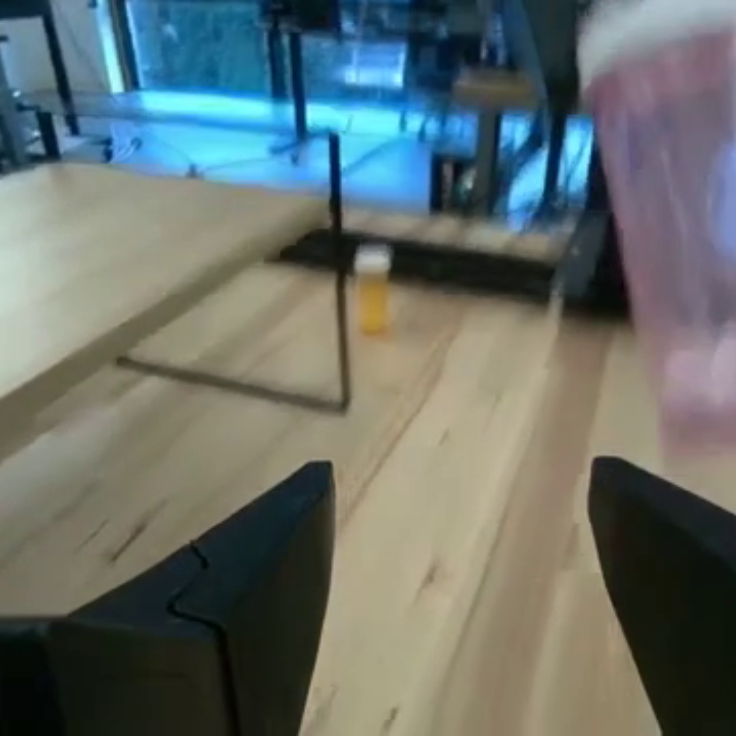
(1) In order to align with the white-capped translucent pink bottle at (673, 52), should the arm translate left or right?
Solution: Right.
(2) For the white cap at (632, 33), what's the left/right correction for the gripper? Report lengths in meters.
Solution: 0.021 m to the right.
